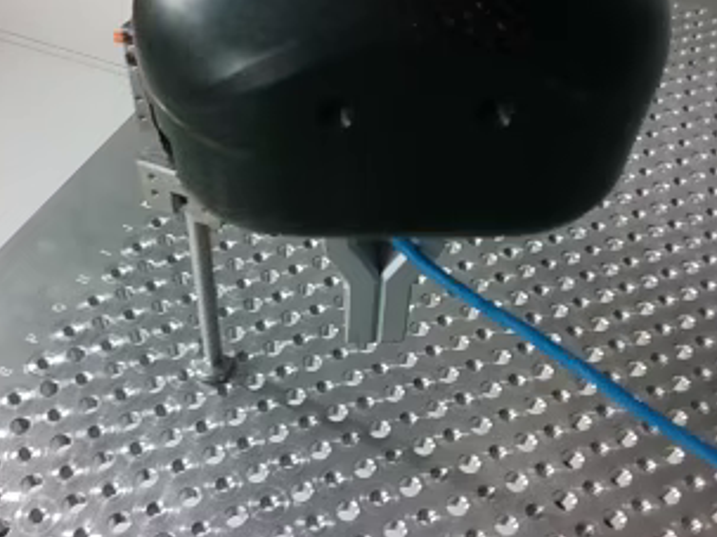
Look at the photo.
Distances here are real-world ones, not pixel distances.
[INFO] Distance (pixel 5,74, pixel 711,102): 148.9 cm
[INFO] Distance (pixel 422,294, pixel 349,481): 10.9 cm
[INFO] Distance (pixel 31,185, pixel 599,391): 127.0 cm
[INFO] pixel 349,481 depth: 29.5 cm
